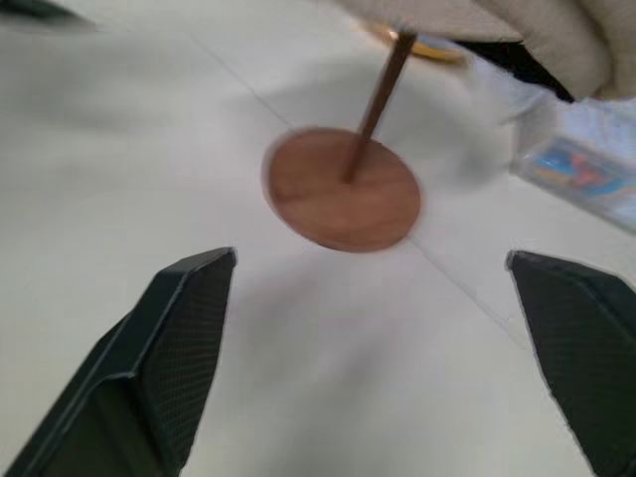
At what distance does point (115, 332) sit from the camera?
0.204ft

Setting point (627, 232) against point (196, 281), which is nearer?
point (196, 281)

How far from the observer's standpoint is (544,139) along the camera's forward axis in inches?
15.70

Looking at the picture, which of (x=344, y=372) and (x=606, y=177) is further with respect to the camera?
(x=606, y=177)

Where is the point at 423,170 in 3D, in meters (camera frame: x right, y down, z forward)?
(0.114, -0.070, 0.404)

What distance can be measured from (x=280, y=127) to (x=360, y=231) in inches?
5.61

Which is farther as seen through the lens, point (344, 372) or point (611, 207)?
point (611, 207)

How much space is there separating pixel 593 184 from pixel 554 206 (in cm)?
4.3

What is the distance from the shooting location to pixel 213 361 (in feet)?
0.278

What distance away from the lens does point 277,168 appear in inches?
13.51

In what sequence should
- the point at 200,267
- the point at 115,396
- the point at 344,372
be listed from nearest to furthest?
the point at 115,396, the point at 200,267, the point at 344,372

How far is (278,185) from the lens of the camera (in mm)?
331

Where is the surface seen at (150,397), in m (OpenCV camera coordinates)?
(-0.025, 0.024, 0.060)

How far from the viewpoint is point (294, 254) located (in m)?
0.294

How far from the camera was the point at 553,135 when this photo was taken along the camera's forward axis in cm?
38.9

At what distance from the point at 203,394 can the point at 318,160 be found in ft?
0.977

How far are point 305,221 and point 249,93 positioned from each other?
0.598 feet

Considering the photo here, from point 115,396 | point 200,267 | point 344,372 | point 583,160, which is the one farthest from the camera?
point 583,160

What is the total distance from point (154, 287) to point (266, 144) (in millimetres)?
312

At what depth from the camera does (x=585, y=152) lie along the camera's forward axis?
1.280ft

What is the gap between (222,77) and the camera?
0.419m

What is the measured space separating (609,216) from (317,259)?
358 millimetres

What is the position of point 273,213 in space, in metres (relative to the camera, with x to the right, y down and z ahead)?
(-0.031, -0.020, 0.315)
